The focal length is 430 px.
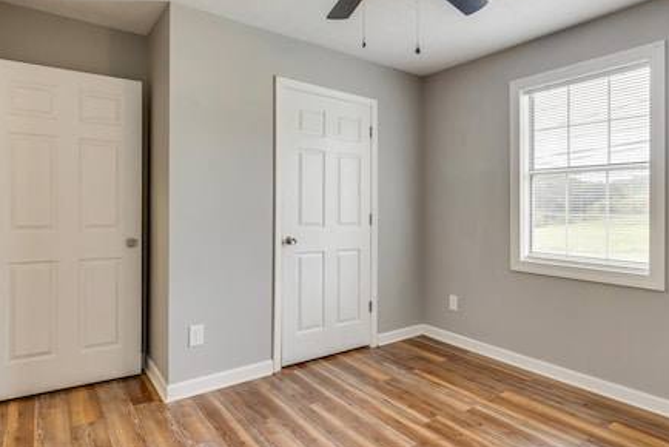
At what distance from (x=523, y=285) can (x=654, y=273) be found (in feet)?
3.02

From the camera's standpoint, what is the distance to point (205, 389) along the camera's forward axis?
294cm

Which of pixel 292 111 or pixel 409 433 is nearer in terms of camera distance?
pixel 409 433

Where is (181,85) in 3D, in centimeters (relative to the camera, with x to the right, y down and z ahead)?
(-95, -88, 285)

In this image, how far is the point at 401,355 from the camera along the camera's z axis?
3528 mm

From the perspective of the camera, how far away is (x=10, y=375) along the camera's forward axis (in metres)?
2.90

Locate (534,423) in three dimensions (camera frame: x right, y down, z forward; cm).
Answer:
(114, 113, 235)

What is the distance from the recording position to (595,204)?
273 centimetres

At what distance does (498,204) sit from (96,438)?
118 inches

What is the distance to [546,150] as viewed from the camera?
303 centimetres

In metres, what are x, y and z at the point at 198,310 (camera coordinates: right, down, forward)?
(-0.87, 0.56, 2.92)

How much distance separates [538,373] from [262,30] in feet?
10.4

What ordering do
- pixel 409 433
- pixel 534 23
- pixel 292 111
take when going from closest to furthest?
pixel 409 433 < pixel 534 23 < pixel 292 111

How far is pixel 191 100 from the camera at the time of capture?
2879mm

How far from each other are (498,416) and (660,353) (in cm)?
104

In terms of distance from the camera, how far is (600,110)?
2690 mm

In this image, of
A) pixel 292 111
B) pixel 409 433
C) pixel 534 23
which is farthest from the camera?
pixel 292 111

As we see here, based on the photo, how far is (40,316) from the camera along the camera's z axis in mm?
2975

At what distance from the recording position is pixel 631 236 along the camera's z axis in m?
2.53

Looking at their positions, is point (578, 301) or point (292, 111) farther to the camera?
point (292, 111)

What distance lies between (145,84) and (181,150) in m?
0.86

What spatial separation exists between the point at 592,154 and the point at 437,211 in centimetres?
147
